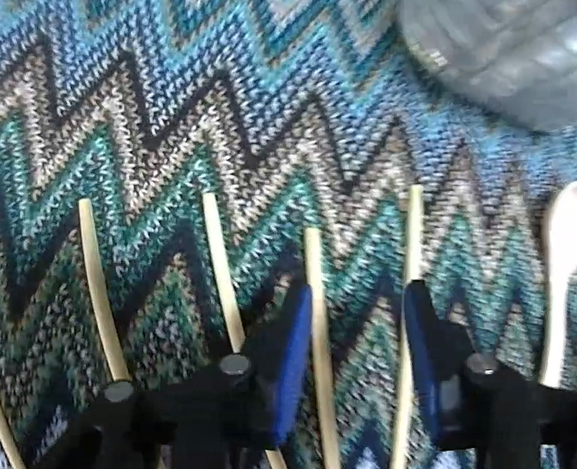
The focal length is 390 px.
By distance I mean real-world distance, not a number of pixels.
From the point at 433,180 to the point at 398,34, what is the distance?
8.3cm

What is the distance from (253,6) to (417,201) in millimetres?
120

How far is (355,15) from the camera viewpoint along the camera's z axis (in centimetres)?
17.7

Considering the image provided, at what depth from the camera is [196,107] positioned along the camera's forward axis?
0.15 metres

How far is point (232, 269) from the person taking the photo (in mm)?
145

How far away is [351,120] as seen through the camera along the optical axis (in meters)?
0.17

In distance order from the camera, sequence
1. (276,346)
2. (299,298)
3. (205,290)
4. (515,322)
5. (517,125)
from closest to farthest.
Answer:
(276,346)
(299,298)
(205,290)
(515,322)
(517,125)

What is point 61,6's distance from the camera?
0.422 ft

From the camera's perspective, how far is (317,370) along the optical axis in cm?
14.6

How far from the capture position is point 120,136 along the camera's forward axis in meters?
0.14

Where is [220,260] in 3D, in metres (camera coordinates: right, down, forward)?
(-0.025, 0.010, 0.141)

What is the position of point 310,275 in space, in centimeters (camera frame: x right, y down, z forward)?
(0.8, 1.6, 15.2)

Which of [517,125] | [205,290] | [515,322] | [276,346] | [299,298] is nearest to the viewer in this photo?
[276,346]

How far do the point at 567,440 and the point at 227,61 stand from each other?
0.17 m

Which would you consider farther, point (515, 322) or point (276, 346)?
point (515, 322)

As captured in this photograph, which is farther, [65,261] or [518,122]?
[518,122]

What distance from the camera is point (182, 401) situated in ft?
0.25

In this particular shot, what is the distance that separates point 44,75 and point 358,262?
6.04 inches

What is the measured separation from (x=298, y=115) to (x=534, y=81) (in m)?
0.12

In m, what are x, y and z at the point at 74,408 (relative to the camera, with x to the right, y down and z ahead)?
(-0.082, 0.066, 0.120)

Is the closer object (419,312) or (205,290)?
(419,312)

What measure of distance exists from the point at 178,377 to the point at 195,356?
1.1 cm

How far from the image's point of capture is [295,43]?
16.4 cm
